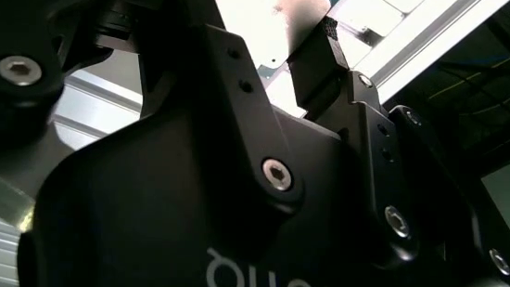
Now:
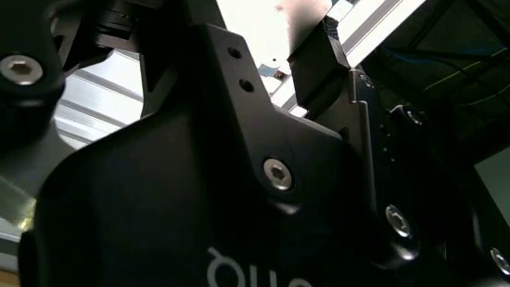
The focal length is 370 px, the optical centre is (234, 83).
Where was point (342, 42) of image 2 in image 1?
hidden
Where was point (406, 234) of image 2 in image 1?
on the gripper
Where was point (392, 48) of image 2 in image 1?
hidden
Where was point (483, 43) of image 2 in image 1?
[489, 52]
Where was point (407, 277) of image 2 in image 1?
on the gripper
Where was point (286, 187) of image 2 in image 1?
on the gripper
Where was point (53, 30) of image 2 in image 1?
on the gripper
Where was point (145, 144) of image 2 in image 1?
on the gripper
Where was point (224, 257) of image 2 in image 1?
on the gripper
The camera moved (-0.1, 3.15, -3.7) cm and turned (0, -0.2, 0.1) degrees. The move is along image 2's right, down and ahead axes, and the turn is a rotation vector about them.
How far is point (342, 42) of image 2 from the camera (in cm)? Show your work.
Match in image 1: hidden, so can't triangulate
Depth ≈ 26.0 cm
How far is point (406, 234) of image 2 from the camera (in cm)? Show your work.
Match in image 1: it moves with the camera, so can't triangulate
Depth ≈ 7.5 cm
